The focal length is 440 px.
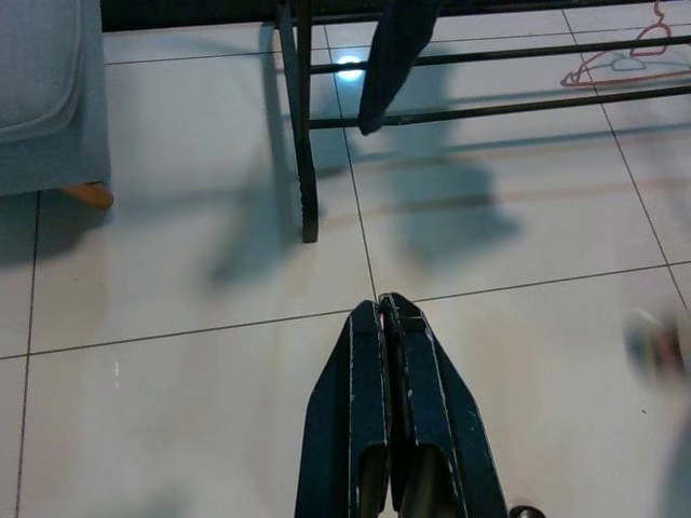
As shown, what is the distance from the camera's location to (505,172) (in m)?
0.805

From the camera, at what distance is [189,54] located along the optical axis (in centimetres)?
83.2

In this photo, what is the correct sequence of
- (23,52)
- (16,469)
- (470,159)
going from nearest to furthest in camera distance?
(23,52), (16,469), (470,159)

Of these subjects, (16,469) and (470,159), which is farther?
(470,159)

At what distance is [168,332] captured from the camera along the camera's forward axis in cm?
66.7

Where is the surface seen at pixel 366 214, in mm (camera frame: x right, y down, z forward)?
(28, -72, 755)

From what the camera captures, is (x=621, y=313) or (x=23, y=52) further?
(x=621, y=313)

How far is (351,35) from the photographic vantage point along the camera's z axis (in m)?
0.892

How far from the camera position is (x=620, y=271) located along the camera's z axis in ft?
2.481

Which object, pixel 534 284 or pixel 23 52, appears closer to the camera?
pixel 23 52

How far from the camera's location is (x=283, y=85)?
83.3 cm

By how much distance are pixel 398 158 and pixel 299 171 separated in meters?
0.186

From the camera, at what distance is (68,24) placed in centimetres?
45.7

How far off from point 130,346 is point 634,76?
3.519ft

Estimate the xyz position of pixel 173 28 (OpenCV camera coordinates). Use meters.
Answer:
(-0.346, -0.445, 0.853)

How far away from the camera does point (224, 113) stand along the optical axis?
31.45 inches

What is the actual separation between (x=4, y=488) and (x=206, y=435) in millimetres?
265

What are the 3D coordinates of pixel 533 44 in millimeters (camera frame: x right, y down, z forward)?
(377, -433, 895)

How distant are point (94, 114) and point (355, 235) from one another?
1.338 ft

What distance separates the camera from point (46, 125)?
43.7 centimetres

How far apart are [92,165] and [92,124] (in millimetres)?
82

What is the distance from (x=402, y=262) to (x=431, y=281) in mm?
57

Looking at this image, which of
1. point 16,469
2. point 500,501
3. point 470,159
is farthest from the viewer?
point 470,159
